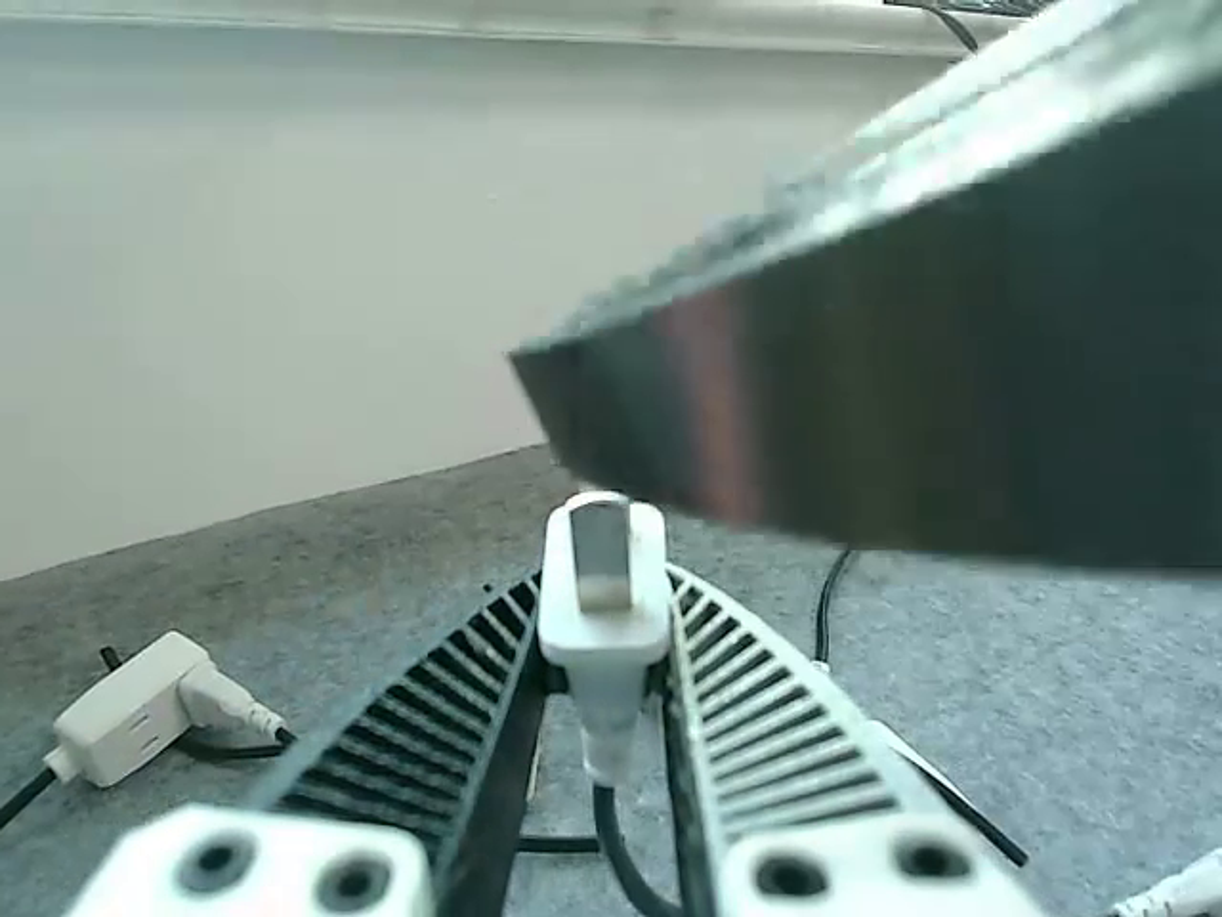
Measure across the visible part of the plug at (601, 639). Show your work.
Physical span ≈ 1.6 cm
Opposite edges: (539, 639), (669, 639)
Apparent span = 669 - 539 = 130 px
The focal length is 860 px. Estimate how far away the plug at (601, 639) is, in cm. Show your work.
Distance from the camera = focal length * physical span / apparent span = 860 * 1.6 / 130 = 10.6 cm
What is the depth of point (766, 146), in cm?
61.1
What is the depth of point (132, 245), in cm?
41.3
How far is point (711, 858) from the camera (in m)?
0.076
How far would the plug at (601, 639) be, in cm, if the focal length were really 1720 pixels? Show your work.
Distance from the camera = focal length * physical span / apparent span = 1720 * 1.6 / 130 = 21.2 cm
